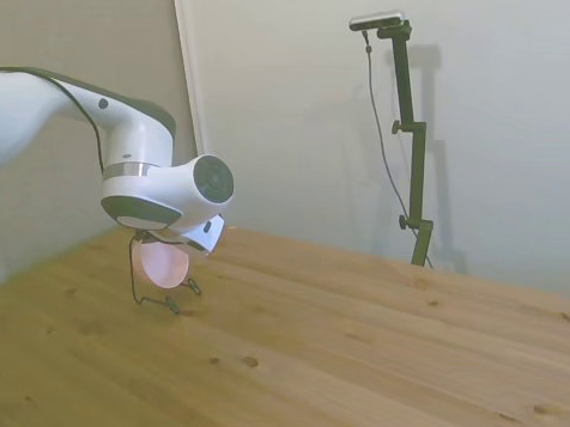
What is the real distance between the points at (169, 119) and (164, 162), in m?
0.070
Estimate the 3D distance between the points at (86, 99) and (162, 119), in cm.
11.5
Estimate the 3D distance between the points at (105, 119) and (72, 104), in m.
0.062
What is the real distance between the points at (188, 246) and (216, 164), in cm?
23.0
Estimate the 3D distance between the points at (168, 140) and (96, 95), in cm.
12.0
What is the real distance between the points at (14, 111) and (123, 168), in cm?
17.2
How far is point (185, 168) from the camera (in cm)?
63.0
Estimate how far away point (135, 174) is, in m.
0.624
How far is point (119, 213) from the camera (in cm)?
62.5
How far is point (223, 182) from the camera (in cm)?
64.3
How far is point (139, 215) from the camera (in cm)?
62.2
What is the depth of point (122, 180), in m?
0.621
